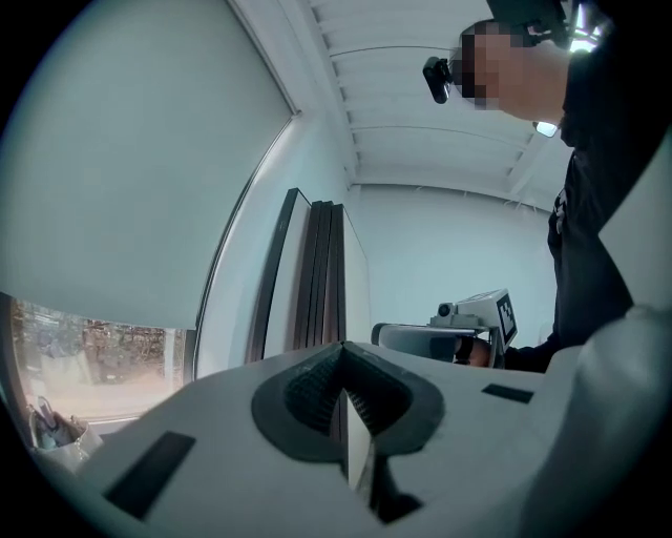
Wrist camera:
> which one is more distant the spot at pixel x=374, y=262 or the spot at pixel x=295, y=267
the spot at pixel x=374, y=262
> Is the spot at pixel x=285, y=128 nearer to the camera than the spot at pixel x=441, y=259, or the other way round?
the spot at pixel x=285, y=128
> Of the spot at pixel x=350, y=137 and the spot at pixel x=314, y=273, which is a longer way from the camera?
the spot at pixel x=350, y=137
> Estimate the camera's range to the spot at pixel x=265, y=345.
0.563 m
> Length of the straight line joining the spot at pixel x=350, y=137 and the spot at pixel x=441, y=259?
1.535 m
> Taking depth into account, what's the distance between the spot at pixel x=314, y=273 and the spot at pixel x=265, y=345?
0.371 m
